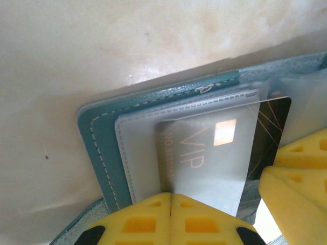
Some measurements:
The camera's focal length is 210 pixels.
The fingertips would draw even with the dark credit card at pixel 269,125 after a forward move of one centimetre.
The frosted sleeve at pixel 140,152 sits three centimetres from the gripper's fingertips.
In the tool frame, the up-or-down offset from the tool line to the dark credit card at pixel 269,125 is three centimetres up.
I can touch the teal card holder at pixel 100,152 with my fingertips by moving two centimetres left, three centimetres up and one centimetre back.
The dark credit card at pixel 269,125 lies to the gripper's right.
